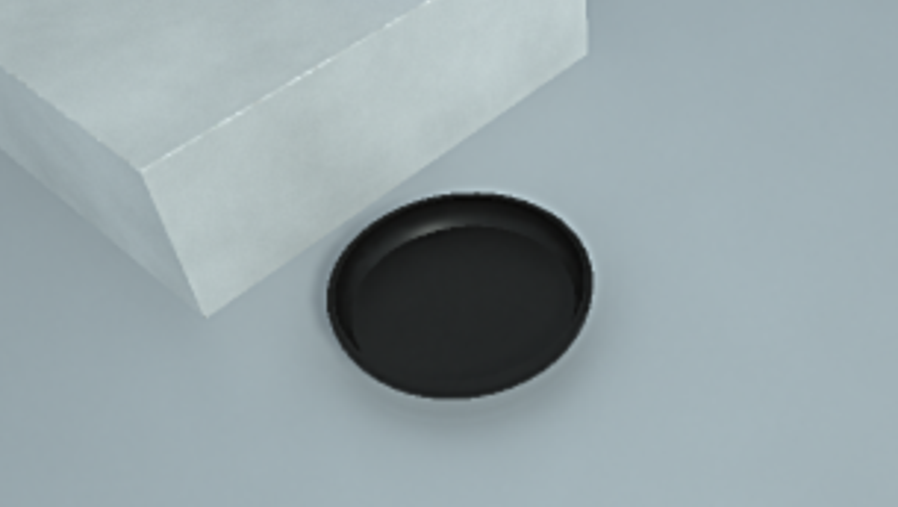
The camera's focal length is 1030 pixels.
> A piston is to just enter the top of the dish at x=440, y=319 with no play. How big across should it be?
7.9cm
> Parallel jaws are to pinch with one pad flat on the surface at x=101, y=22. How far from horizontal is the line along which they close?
90 deg
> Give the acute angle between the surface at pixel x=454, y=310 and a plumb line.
90 deg
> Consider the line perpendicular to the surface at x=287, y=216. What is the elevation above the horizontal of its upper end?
0 deg
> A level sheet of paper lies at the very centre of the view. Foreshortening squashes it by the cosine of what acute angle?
46 deg
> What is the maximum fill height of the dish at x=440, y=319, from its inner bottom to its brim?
1.0cm
